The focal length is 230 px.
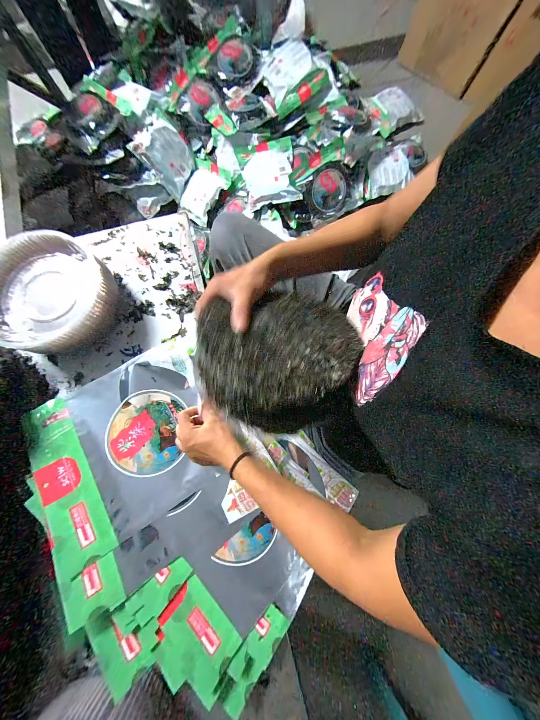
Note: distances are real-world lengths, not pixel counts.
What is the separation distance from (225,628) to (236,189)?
1.530 meters

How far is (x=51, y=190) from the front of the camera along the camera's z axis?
3.823 ft

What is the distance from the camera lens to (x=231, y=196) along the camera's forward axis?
1173 mm

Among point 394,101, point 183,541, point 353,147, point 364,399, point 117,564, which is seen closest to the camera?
point 364,399

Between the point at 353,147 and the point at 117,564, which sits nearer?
the point at 117,564

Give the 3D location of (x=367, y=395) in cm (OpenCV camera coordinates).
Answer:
(10.7, 3.9, 25.5)

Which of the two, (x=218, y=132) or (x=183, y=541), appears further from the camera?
(x=218, y=132)

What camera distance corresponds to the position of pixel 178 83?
1.235m

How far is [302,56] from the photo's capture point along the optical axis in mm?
1131

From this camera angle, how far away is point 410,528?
0.746 ft

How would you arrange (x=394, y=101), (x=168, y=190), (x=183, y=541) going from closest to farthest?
(x=183, y=541), (x=168, y=190), (x=394, y=101)

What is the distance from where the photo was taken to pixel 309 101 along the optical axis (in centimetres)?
116.2

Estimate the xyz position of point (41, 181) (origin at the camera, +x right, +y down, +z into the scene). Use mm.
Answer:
(-1130, -882, 1143)

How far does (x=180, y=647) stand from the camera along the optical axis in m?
0.350

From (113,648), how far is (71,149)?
172.5 cm

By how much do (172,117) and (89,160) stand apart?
0.514m

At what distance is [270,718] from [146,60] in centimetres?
240.7

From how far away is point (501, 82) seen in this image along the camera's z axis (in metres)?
1.354

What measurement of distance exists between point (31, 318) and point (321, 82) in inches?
62.96

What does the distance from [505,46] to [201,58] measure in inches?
63.03

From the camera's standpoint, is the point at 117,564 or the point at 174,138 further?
the point at 174,138

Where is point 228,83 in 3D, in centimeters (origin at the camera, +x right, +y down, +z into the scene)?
(-20.7, -136.6, 114.2)

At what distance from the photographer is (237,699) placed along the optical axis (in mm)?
352
